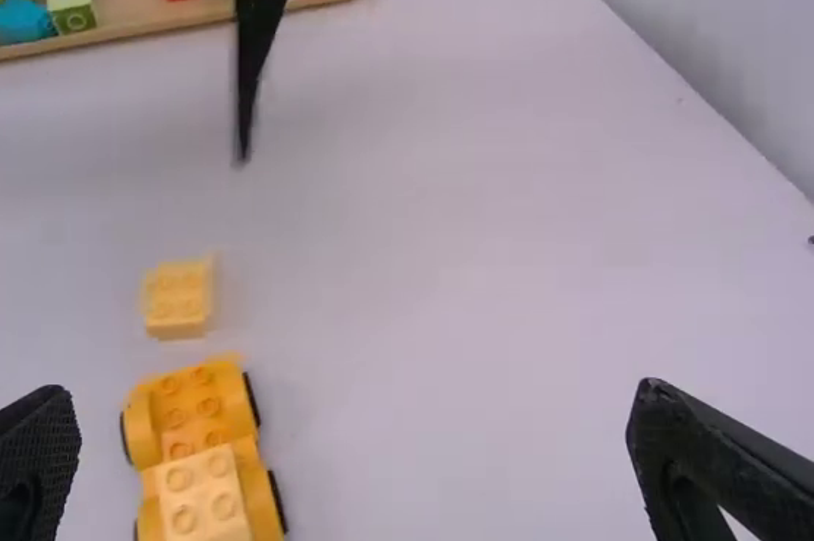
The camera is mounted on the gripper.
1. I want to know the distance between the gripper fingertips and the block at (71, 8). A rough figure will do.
443 mm
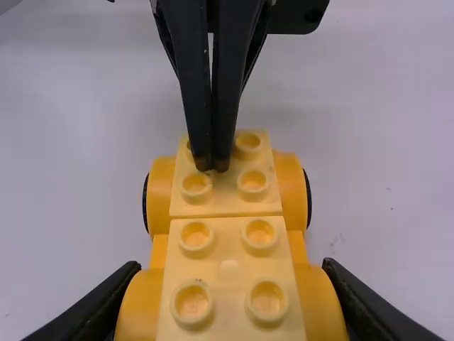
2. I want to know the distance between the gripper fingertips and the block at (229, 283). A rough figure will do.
30 mm
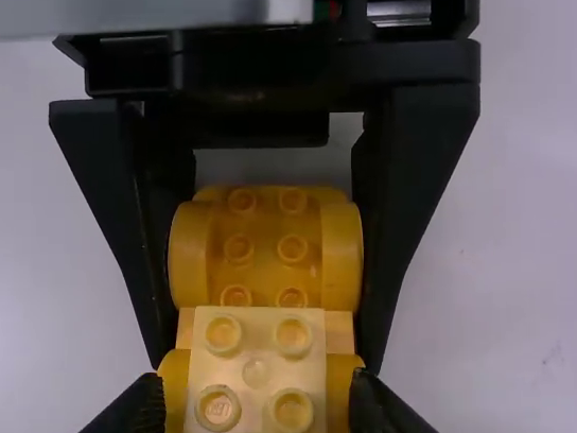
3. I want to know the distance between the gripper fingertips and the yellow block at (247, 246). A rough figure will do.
35 mm
